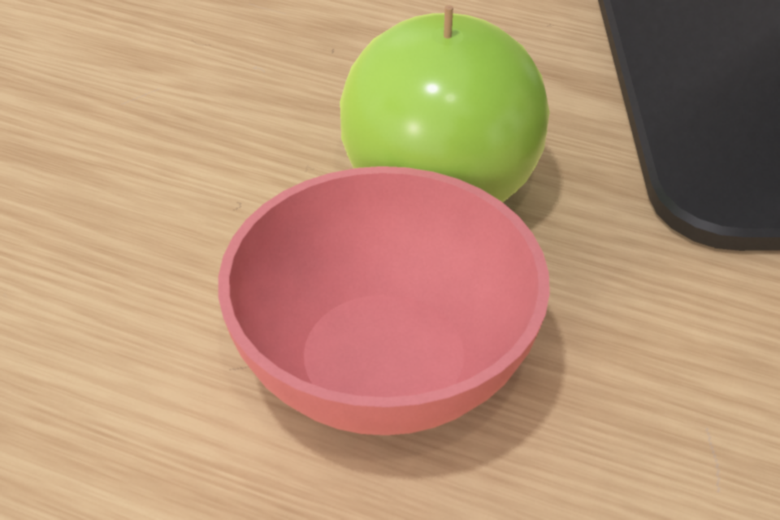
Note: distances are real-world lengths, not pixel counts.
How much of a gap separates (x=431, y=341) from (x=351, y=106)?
3.03 inches

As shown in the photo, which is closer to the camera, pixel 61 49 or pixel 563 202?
pixel 563 202

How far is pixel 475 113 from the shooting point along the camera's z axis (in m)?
0.338

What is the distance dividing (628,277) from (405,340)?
77 millimetres

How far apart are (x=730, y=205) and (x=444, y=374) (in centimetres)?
11.5

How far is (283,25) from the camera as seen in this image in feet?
1.510

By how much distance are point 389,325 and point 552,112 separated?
12.3 centimetres

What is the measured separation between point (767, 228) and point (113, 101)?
0.771ft

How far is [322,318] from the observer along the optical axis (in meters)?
0.345

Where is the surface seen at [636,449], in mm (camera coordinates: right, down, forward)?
(68, 52, 317)

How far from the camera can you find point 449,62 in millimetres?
341

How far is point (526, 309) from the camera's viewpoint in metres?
0.318

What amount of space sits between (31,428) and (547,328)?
15.2 centimetres

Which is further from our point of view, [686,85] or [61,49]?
[61,49]

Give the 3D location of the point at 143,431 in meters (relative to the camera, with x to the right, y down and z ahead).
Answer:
(-0.069, 0.048, 0.320)

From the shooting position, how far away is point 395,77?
34.2 cm

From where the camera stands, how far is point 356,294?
35.1 cm

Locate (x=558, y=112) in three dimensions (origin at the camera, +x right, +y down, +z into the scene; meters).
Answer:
(0.062, -0.054, 0.422)

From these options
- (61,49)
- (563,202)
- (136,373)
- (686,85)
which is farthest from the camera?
(61,49)

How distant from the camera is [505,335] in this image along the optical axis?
0.324 meters

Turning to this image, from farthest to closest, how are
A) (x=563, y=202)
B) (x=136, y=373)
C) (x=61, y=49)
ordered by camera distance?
1. (x=61, y=49)
2. (x=563, y=202)
3. (x=136, y=373)

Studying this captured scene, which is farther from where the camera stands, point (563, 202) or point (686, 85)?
point (686, 85)

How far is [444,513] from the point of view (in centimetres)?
30.2
